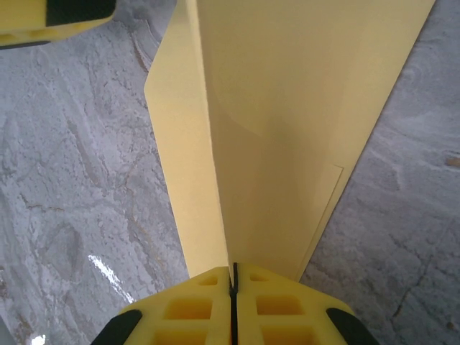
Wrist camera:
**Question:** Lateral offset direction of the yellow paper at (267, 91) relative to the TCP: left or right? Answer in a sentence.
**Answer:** The yellow paper at (267, 91) lies to the gripper's right.

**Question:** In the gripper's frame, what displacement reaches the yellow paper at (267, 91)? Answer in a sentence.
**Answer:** In the end effector's own frame, reaching the yellow paper at (267, 91) takes a move of 1.2 cm to the right, 5.6 cm up and 3.2 cm forward.

